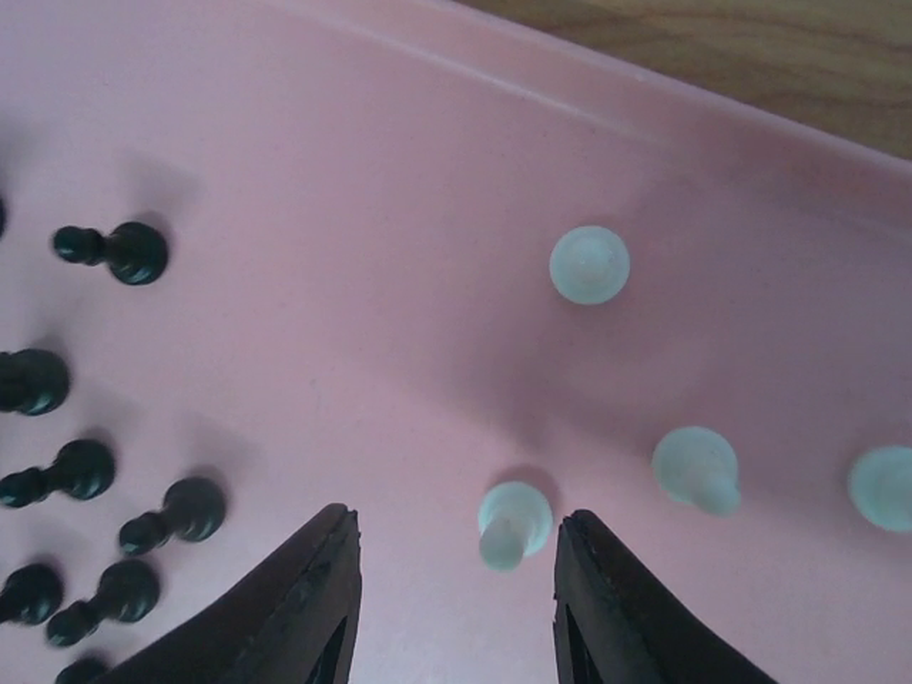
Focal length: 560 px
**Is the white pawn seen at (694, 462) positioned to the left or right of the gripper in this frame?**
right

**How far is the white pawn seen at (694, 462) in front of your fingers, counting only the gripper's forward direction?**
1.4 cm

